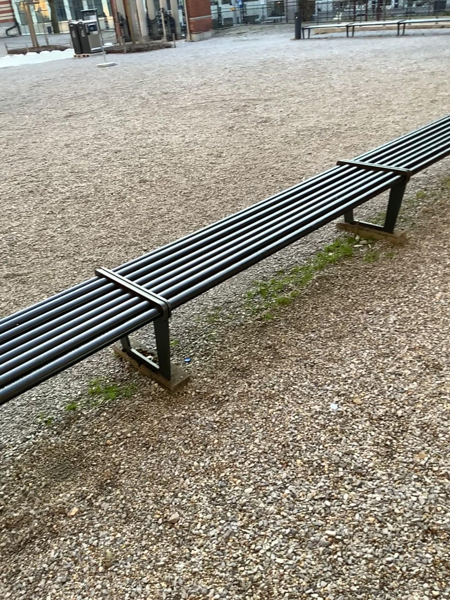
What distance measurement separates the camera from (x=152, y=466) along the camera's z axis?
1.95 metres

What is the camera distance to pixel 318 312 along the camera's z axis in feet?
9.14

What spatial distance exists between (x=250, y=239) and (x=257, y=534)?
4.65ft

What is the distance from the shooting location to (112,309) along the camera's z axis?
2.11 meters

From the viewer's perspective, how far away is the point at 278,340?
2.59 metres

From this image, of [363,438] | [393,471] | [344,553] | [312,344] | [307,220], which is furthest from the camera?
[307,220]

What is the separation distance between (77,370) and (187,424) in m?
0.72

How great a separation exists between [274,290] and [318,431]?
1.14m

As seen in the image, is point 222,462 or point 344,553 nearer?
point 344,553

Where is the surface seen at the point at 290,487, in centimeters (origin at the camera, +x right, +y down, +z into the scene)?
(24, 70, 179)

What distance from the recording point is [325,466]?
186cm

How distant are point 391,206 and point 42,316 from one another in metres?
2.39

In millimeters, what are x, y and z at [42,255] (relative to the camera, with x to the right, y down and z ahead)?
(-1412, -295, 3844)

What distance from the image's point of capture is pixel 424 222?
12.1ft

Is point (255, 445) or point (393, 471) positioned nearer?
point (393, 471)

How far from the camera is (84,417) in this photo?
2.24 metres

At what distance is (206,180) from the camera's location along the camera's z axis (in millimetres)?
4887

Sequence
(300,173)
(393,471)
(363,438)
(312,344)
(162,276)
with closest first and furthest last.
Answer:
(393,471)
(363,438)
(162,276)
(312,344)
(300,173)

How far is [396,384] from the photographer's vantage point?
2213mm

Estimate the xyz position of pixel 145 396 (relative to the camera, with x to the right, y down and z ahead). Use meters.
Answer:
(-0.37, 0.48, 2.32)

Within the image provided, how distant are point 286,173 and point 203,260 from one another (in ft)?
9.16

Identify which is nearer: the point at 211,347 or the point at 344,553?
the point at 344,553

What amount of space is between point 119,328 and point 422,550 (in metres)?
1.31
